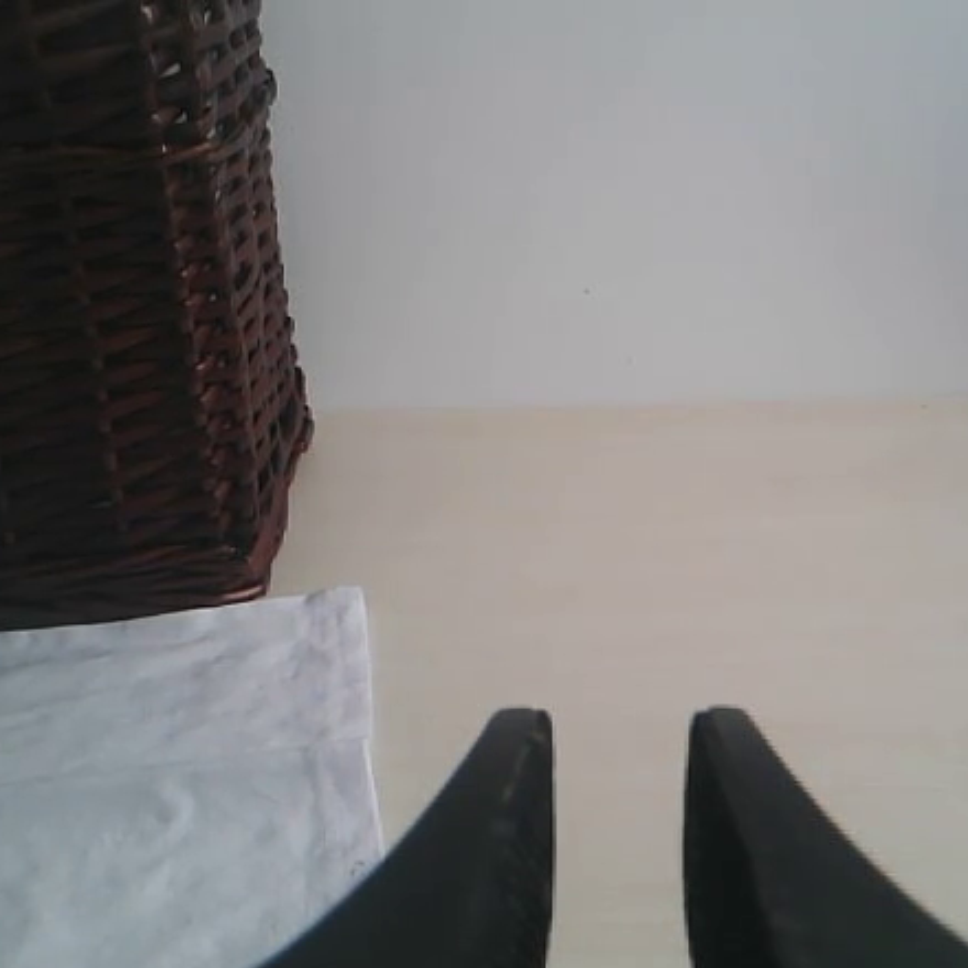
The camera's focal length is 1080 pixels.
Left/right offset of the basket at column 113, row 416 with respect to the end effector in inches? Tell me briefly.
Looks like 7.6 inches left.
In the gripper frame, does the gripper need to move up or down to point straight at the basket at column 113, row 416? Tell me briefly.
Move the gripper down.
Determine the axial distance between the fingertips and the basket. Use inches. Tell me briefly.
About 12.2 inches, forward only.
